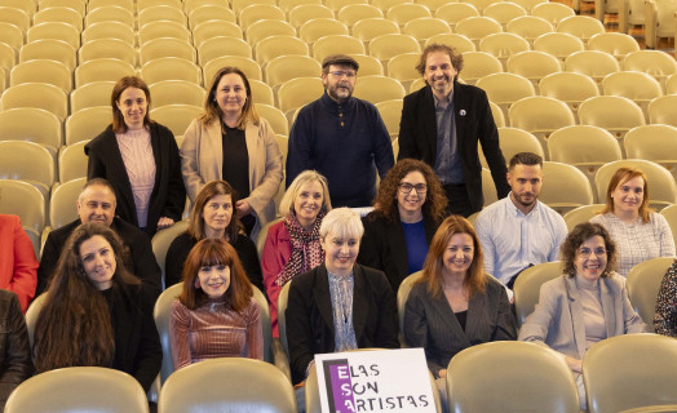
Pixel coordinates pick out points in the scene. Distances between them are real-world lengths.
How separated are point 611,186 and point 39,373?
2.38 meters

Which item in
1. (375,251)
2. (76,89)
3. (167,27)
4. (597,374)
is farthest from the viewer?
(167,27)

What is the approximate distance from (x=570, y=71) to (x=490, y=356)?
4.08m

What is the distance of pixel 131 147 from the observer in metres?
4.63

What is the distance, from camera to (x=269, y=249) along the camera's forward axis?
13.8 ft

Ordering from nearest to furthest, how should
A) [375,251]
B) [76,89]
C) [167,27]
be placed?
[375,251] < [76,89] < [167,27]

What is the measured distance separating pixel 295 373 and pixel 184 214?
5.42 feet

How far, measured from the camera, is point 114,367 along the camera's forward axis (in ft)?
11.8

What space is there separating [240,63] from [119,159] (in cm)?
239

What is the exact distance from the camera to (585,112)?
6.19 m

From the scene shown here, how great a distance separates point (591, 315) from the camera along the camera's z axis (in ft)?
13.0

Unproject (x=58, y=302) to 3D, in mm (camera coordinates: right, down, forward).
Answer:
(-913, 314, 3547)

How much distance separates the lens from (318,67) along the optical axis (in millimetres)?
6883

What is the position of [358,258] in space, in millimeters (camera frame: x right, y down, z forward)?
(78, 204, 4265)

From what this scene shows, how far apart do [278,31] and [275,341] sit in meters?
4.37

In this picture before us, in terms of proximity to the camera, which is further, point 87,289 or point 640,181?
point 640,181

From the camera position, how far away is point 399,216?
14.3 feet

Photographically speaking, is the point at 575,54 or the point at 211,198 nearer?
the point at 211,198

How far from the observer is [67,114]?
617 centimetres

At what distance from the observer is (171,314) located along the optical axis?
12.0 ft

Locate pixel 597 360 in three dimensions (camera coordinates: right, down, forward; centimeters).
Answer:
(81, 48, 347)

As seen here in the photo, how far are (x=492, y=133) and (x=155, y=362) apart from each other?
2.08 meters
